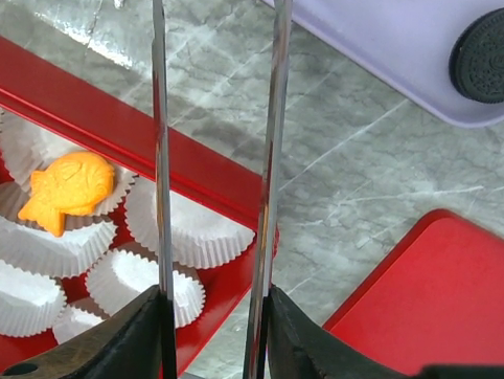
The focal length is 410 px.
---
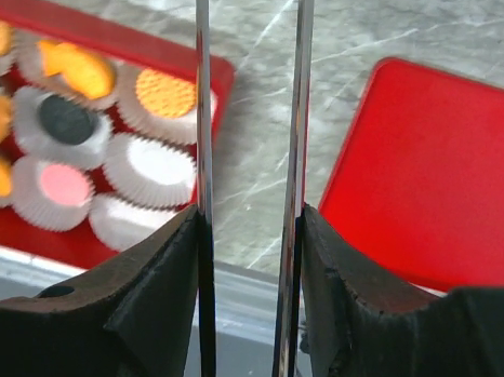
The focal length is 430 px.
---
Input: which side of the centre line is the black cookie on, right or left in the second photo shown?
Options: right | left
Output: left
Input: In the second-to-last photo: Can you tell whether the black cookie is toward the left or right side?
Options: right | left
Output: right
